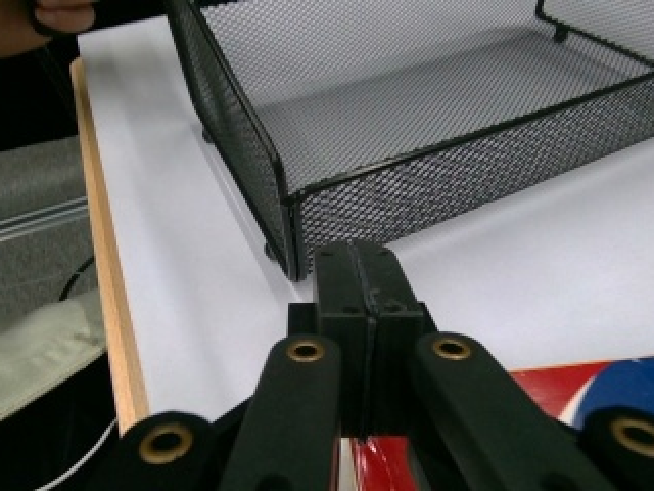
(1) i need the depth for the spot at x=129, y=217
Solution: 238 millimetres
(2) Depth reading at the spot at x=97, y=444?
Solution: 192 millimetres
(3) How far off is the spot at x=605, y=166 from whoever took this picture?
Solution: 255 millimetres
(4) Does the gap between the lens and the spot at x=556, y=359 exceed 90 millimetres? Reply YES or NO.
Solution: YES
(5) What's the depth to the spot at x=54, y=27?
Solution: 296 millimetres
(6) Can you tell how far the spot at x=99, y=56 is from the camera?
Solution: 367 millimetres
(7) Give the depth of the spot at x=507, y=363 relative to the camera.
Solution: 177 millimetres
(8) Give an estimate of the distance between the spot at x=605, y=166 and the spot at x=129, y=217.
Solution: 267 millimetres
